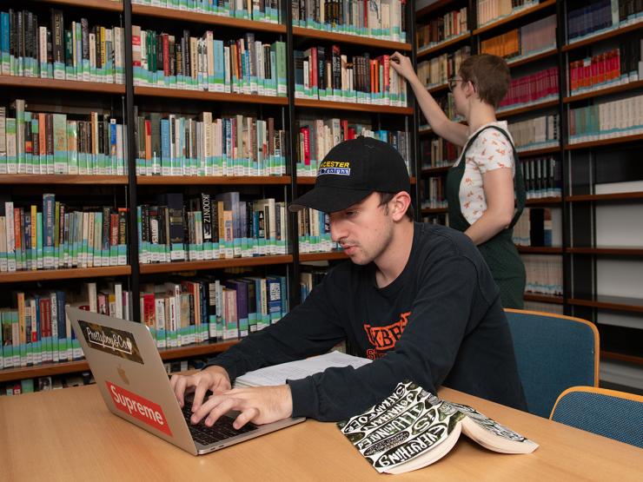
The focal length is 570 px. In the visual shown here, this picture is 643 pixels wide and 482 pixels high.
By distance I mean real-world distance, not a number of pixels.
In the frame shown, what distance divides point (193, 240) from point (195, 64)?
77cm

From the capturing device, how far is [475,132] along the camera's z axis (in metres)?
2.17

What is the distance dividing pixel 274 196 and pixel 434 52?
2.85 m

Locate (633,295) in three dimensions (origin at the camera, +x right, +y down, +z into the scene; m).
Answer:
(1.99, 0.35, 3.65)

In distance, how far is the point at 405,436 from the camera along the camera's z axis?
2.72ft

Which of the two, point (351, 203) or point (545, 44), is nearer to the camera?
point (351, 203)

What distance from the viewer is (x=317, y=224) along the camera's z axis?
2.79 m

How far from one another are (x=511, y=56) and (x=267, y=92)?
2.23 meters

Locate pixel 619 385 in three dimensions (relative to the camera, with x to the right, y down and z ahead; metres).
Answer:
(1.91, 0.92, 3.66)

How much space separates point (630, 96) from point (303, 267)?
235 centimetres

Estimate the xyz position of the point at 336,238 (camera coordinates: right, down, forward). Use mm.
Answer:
(35, -6, 1323)

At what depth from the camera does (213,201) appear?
101 inches

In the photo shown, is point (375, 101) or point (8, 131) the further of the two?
point (375, 101)

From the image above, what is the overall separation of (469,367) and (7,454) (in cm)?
90

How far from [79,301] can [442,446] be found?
6.57 feet

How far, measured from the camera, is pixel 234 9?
2594 mm

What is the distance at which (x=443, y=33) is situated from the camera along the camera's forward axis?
4.77 metres

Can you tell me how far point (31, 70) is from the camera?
2217 mm

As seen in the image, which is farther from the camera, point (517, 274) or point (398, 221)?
point (517, 274)

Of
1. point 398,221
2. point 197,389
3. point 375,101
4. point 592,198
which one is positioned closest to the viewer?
point 197,389

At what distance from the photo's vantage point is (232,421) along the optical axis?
989 mm

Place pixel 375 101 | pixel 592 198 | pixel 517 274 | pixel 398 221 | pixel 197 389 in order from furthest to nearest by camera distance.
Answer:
pixel 592 198
pixel 375 101
pixel 517 274
pixel 398 221
pixel 197 389

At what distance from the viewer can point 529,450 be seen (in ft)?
2.71
